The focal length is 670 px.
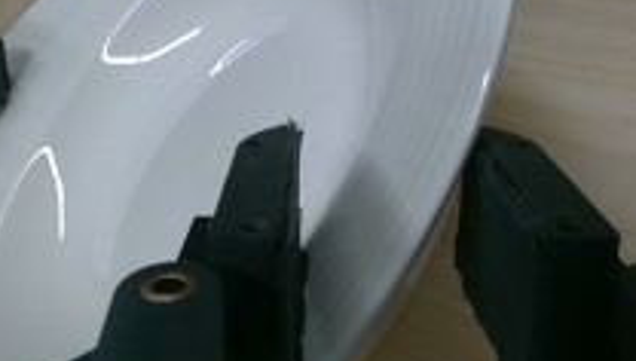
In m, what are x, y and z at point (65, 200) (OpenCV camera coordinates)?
(-0.087, 0.007, 0.231)

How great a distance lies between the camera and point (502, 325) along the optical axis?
84 mm

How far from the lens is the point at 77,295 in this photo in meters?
0.213

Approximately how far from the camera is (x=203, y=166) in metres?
0.204

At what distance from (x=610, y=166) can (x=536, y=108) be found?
0.028 m

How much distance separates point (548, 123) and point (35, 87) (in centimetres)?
18.4

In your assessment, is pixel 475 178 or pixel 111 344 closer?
pixel 111 344

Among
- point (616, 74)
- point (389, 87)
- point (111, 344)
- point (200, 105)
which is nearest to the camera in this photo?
point (111, 344)

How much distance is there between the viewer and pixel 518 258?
0.078m

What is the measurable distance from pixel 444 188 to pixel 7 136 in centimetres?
20.3

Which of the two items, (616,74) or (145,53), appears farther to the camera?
(145,53)

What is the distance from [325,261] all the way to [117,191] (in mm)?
147

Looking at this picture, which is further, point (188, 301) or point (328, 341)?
point (328, 341)

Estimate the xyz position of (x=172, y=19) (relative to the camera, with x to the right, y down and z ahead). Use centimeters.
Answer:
(-5.2, -5.7, 23.3)

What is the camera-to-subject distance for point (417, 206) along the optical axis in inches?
3.56

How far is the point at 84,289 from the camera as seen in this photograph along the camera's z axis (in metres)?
0.213

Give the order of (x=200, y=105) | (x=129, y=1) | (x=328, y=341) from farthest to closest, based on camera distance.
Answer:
(x=129, y=1), (x=200, y=105), (x=328, y=341)

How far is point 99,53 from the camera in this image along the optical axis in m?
0.244

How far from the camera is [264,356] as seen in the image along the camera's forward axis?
0.078m

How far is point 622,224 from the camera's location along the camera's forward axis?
0.541 ft

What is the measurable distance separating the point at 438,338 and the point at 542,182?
100 mm

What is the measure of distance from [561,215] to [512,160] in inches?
0.58

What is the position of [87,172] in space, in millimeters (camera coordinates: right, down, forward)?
(-80, -3, 233)
